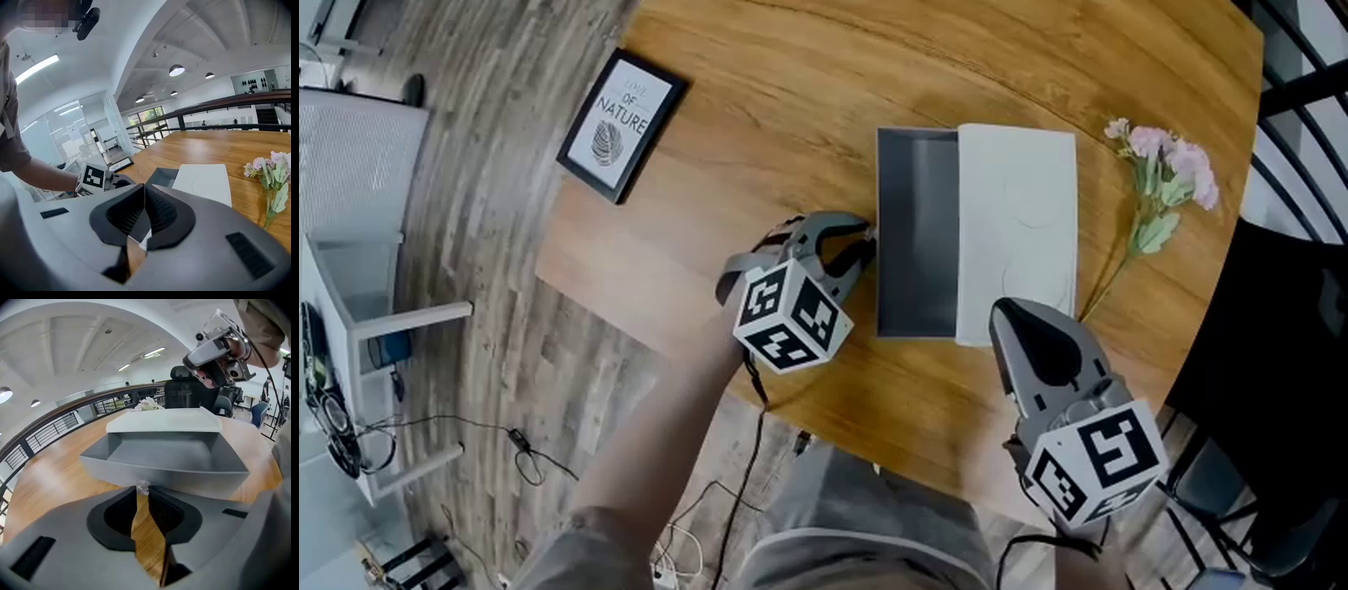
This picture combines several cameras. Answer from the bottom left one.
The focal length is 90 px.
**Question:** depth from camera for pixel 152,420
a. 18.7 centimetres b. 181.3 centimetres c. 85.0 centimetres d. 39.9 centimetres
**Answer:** a. 18.7 centimetres

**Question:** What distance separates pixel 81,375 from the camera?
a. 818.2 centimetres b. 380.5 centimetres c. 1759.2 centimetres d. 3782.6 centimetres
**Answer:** b. 380.5 centimetres

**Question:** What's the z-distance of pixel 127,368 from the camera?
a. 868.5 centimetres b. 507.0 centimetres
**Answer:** b. 507.0 centimetres

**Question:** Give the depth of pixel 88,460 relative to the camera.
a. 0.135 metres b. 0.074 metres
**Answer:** a. 0.135 metres

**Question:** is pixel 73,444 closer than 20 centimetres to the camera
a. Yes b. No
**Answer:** b. No

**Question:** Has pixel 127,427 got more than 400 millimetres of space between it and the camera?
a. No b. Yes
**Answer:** a. No

